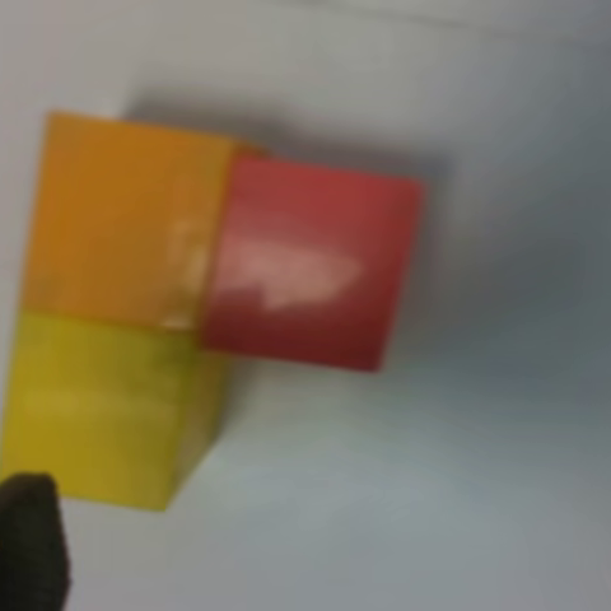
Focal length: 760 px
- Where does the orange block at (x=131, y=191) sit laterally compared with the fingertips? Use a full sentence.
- The TCP must translate sideways to align with the orange block at (x=131, y=191), by 43 mm left.
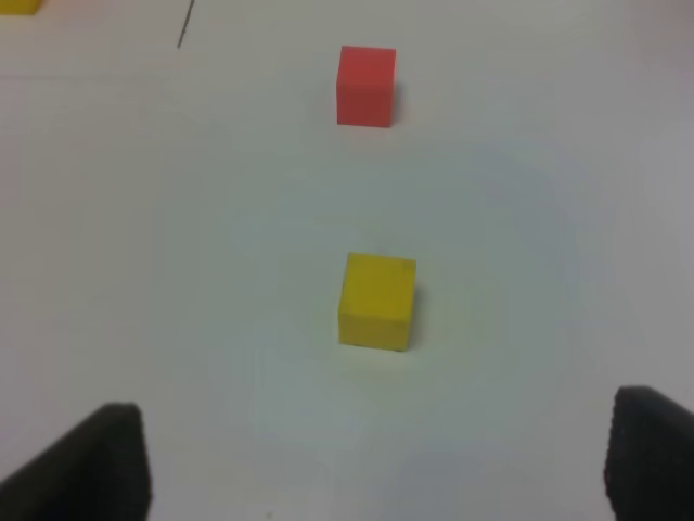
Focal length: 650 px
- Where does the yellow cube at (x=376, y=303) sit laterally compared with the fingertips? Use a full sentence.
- The TCP must translate sideways to align with the yellow cube at (x=376, y=303), by 14 mm right.
